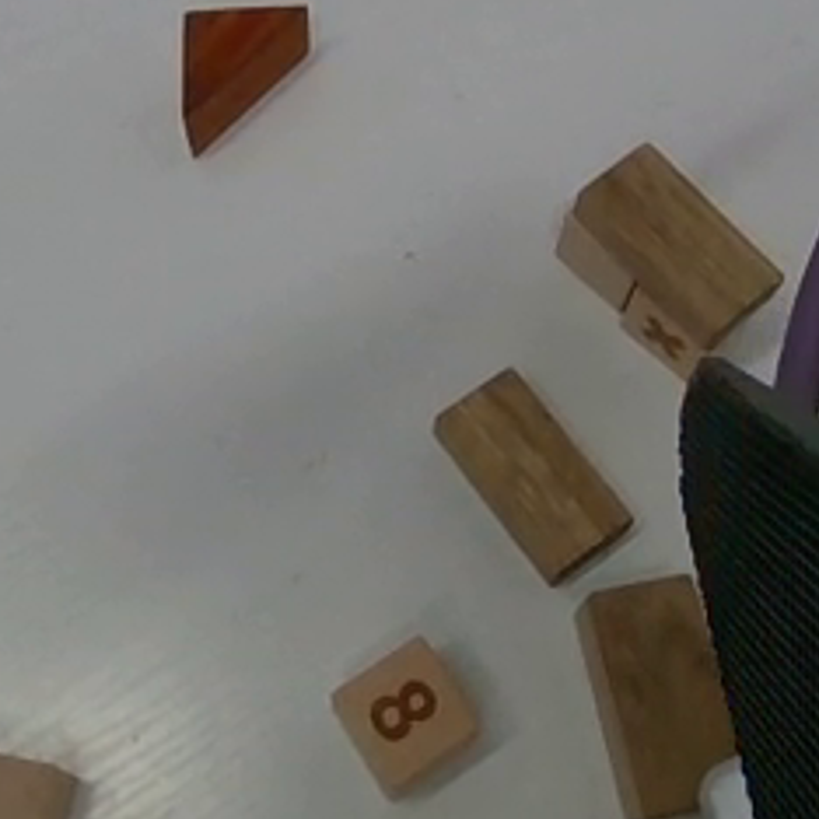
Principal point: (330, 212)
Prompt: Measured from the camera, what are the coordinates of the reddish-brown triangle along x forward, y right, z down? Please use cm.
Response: (46.1, -3.1, -5.3)

